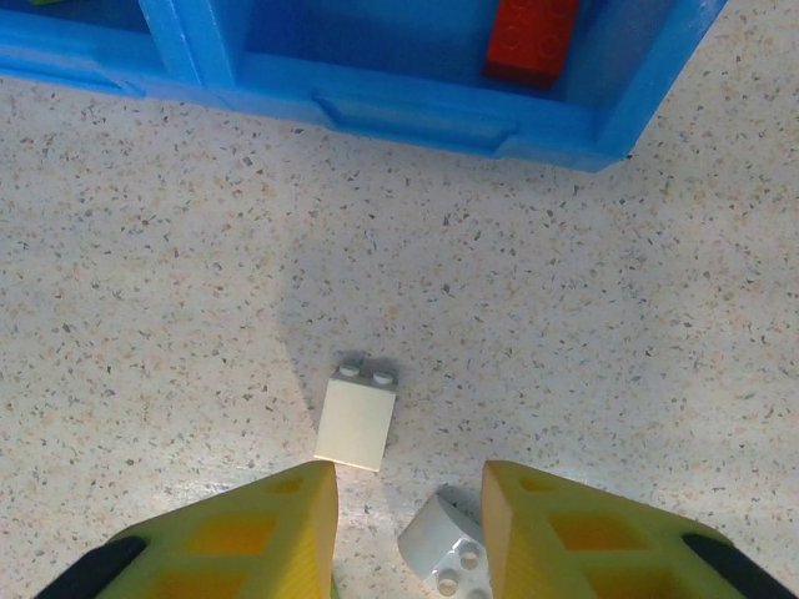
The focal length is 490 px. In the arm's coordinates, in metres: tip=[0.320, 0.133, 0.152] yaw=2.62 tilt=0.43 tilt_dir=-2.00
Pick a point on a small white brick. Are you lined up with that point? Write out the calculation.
Small white brick: at (358, 404)
Where the gripper would land: (419, 367)
Offset right in the picture ≈ -0.027 m
Offset up in the picture ≈ -0.015 m
Picture right, in the arm's axes = (cos(yaw), sin(yaw)) = (cos(2.62), sin(2.62)) = (-0.867, 0.498)
Picture up, in the arm's axes = (-sin(yaw), cos(yaw)) = (-0.498, -0.867)
Move = offset right × picture right + offset up × picture up = -0.027 × (-0.867, 0.498) + (-0.015) × (-0.498, -0.867) = (0.031, 0.000) m
Goal = tip + move = (0.320, 0.133) + (0.031, 0.000) = (0.351, 0.133) m
Distance to move = √(0.031² + 0.000²) = 0.031 m
Lined up (within 0.02 m)? 0.031 ≥ 0.02, so no
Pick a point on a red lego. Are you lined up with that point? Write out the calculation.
Red lego: at (531, 36)
Where the gripper would land: (419, 367)
Offset right in the picture ≈ 0.047 m
Offset up in the picture ≈ 0.140 m
Picture right, in the arm's axes = (cos(yaw), sin(yaw)) = (cos(2.62), sin(2.62)) = (-0.867, 0.498)
Picture up, in the arm's axes = (-sin(yaw), cos(yaw)) = (-0.498, -0.867)
Move = offset right × picture right + offset up × picture up = 0.047 × (-0.867, 0.498) + 0.140 × (-0.498, -0.867) = (-0.110, -0.098) m
Goal = tip + move = (0.320, 0.133) + (-0.110, -0.098) = (0.210, 0.035) m
Distance to move = √((-0.110)² + (-0.098)²) = 0.147 m
Lined up (within 0.02 m)? 0.147 ≥ 0.02, so no
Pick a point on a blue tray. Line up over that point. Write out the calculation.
Blue tray: at (606, 96)
Where the gripper would land: (419, 367)
Offset right in the picture ≈ 0.064 m
Offset up in the picture ≈ 0.101 m
Picture right, in the arm's axes = (cos(yaw), sin(yaw)) = (cos(2.62), sin(2.62)) = (-0.867, 0.498)
Picture up, in the arm's axes = (-sin(yaw), cos(yaw)) = (-0.498, -0.867)
Move = offset right × picture right + offset up × picture up = 0.064 × (-0.867, 0.498) + 0.101 × (-0.498, -0.867) = (-0.106, -0.056) m
Goal = tip + move = (0.320, 0.133) + (-0.106, -0.056) = (0.214, 0.077) m
Distance to move = √((-0.106)² + (-0.056)²) = 0.120 m
Already lined up (within 0.02 m)? 0.120 ≥ 0.02, so no
